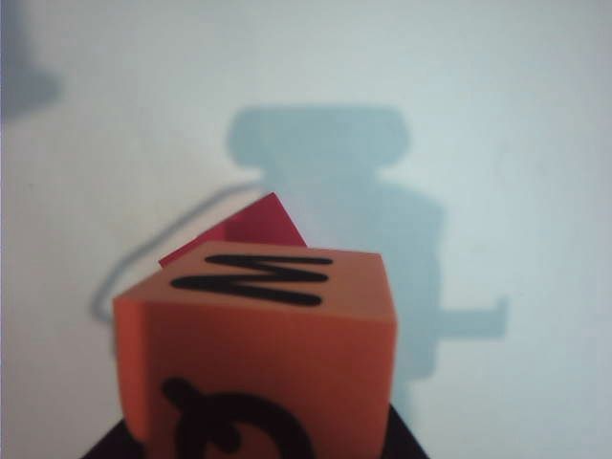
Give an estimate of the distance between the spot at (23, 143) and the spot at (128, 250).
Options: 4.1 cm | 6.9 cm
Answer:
6.9 cm
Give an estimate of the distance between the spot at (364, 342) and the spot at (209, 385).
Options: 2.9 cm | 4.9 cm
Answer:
2.9 cm
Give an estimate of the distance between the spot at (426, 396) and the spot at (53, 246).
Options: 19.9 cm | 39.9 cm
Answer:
19.9 cm
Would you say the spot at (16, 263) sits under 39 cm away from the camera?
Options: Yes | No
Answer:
Yes
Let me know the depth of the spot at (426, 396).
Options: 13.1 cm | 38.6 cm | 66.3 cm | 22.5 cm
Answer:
22.5 cm
